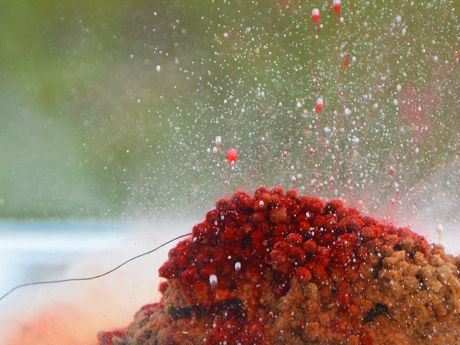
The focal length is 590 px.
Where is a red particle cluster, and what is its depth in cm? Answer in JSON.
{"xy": [275, 245], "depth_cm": 9.4}
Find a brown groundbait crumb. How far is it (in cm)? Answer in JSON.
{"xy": [281, 317], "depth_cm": 9.5}
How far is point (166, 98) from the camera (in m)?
0.126
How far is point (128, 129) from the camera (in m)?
0.132
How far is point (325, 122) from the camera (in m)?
0.116
